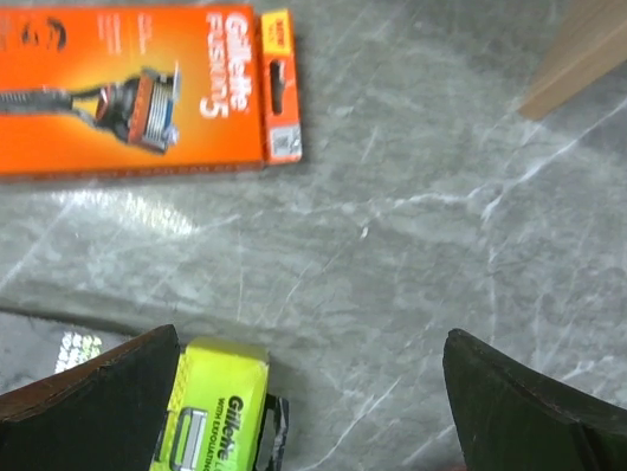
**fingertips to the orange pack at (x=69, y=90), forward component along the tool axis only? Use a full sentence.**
The axial distance from the jaws to the orange pack at (x=69, y=90) is 7.1 in.

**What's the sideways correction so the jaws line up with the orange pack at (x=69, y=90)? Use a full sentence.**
The off-center distance of the orange pack at (x=69, y=90) from the gripper centerline is 5.8 in to the left.

